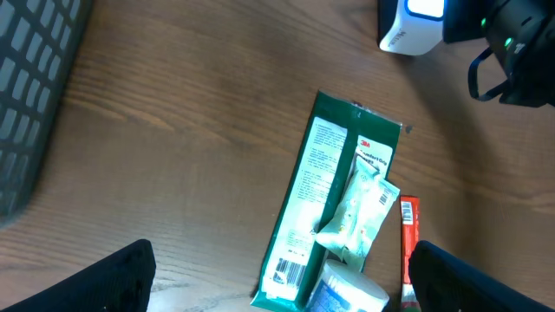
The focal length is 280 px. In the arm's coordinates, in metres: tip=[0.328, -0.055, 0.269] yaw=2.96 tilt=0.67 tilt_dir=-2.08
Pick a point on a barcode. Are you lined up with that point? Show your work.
Barcode: pixel (290, 269)
Going straight down, the gripper lands at: (224, 217)
Error right in the picture ≈ 0.084 m
Error up in the picture ≈ -0.065 m
Picture right, in the arm's axes = (cos(yaw), sin(yaw)) = (cos(2.96), sin(2.96)) = (-0.984, 0.181)
Picture up, in the arm's axes = (-sin(yaw), cos(yaw)) = (-0.181, -0.984)
Move = error right * picture right + error up * picture up = 0.084 * (-0.984, 0.181) + (-0.065) * (-0.181, -0.984) = (-0.071, 0.079) m
Goal = tip + move = (0.328, -0.055) + (-0.071, 0.079) = (0.257, 0.024) m
Length of the move = sqrt((-0.071)^2 + 0.079^2) = 0.106 m
Lined up (within 0.02 m)? 0.106 >= 0.02, so no
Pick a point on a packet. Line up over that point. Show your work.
Packet: pixel (348, 235)
Going straight down, the gripper lands at: (224, 217)
Error right in the picture ≈ 0.150 m
Error up in the picture ≈ -0.020 m
Picture right, in the arm's axes = (cos(yaw), sin(yaw)) = (cos(2.96), sin(2.96)) = (-0.984, 0.181)
Picture up, in the arm's axes = (-sin(yaw), cos(yaw)) = (-0.181, -0.984)
Move = error right * picture right + error up * picture up = 0.150 * (-0.984, 0.181) + (-0.020) * (-0.181, -0.984) = (-0.144, 0.047) m
Goal = tip + move = (0.328, -0.055) + (-0.144, 0.047) = (0.184, -0.008) m
Length of the move = sqrt((-0.144)^2 + 0.047^2) = 0.151 m
Lined up before the move (within 0.02 m)? 0.151 >= 0.02, so no
